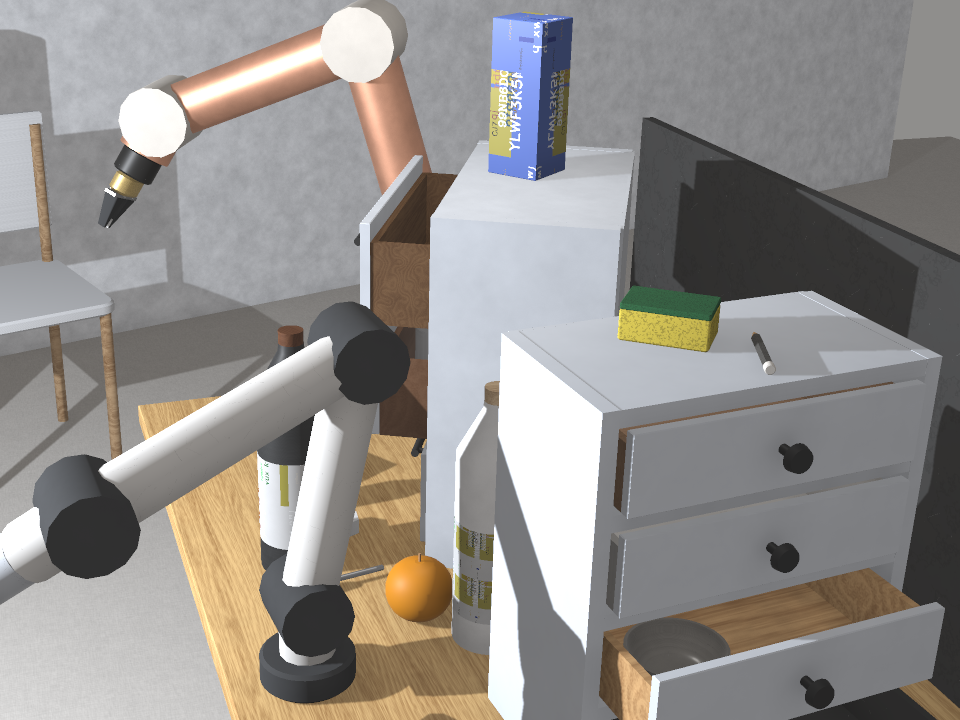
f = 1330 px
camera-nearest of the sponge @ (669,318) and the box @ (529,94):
The sponge.
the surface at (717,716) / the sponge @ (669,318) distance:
0.36 m.
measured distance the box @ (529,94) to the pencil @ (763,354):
0.57 m.
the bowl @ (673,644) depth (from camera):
1.31 m.
